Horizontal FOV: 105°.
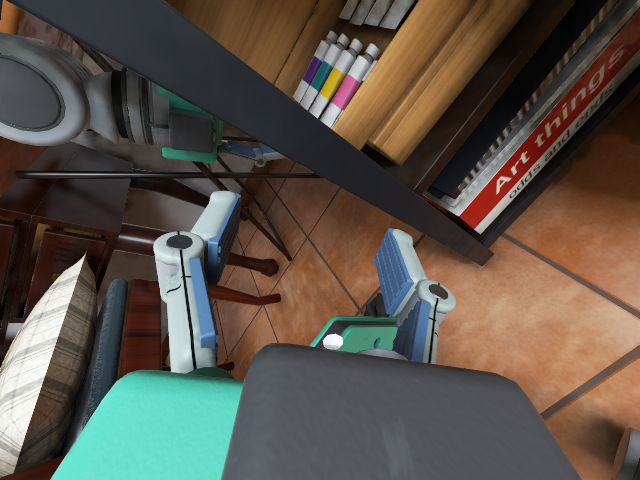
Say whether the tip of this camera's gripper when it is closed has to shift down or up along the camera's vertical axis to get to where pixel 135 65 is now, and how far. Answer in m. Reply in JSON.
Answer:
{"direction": "up", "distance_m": 0.072}

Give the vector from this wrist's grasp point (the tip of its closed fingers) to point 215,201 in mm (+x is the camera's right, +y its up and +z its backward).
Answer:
(-43, 16, 16)

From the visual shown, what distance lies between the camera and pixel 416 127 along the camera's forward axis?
23.3 cm

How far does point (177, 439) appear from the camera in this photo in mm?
33

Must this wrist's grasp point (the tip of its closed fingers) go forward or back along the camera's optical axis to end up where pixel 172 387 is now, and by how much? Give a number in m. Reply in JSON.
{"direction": "back", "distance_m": 0.090}

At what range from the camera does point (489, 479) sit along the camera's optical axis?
0.064ft

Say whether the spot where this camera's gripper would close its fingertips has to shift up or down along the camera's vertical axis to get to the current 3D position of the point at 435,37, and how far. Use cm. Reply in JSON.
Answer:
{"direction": "up", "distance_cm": 15.5}

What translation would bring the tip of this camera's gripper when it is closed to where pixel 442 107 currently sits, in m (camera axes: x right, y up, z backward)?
(0.118, 0.123, -0.104)

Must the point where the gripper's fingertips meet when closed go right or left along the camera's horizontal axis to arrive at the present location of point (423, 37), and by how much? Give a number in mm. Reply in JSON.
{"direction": "right", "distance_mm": 82}

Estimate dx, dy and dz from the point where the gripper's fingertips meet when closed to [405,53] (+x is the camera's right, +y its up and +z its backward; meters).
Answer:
(0.069, 0.143, -0.063)

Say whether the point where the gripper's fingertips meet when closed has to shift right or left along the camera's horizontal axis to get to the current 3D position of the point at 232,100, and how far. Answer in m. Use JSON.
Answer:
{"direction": "left", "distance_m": 0.041}

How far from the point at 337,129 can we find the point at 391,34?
0.116 meters

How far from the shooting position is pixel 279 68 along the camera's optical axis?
321 mm

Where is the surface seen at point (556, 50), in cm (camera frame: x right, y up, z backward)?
(23.8, 19.1, -24.9)

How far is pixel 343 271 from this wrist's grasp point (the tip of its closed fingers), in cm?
56.2

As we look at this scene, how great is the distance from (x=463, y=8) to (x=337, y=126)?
0.402ft

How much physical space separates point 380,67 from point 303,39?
0.574ft

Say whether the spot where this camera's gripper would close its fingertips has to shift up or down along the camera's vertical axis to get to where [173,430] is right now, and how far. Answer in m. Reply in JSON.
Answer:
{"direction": "down", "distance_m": 0.027}

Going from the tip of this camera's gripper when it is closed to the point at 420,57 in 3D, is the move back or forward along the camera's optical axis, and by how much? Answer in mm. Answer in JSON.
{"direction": "forward", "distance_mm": 70}

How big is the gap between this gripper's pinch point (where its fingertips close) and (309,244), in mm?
685
